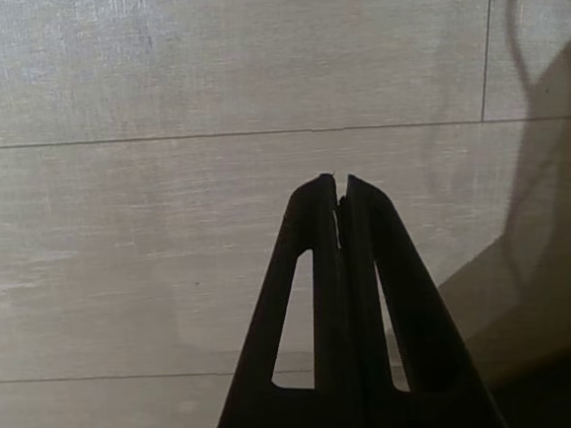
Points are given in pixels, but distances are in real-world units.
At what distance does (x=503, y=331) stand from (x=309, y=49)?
0.857 ft

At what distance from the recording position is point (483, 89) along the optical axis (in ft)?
1.387

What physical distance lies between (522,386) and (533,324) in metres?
0.050

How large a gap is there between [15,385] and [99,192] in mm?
191

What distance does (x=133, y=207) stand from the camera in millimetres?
458

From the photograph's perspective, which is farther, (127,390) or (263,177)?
(127,390)

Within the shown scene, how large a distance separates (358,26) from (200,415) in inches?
13.06

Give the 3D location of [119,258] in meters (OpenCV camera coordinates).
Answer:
(-0.122, 0.033, 0.474)

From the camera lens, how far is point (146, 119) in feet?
1.422

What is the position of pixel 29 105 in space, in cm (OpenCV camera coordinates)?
(-17.2, -7.3, 43.0)

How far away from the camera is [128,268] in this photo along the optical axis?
47.8 cm

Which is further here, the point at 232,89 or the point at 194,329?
the point at 194,329

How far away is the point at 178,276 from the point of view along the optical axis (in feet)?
1.572

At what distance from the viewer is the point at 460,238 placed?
1.523 feet

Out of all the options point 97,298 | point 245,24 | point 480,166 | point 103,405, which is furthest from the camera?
point 103,405

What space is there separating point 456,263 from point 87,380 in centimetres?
30.6

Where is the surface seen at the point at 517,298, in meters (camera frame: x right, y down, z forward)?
(0.174, 0.064, 0.483)

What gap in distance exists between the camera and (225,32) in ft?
1.346

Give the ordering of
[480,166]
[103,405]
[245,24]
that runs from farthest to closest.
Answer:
[103,405], [480,166], [245,24]

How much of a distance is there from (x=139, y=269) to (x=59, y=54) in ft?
0.529

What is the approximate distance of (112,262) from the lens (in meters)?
0.476

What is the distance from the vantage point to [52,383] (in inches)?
20.44

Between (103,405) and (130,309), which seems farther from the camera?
(103,405)
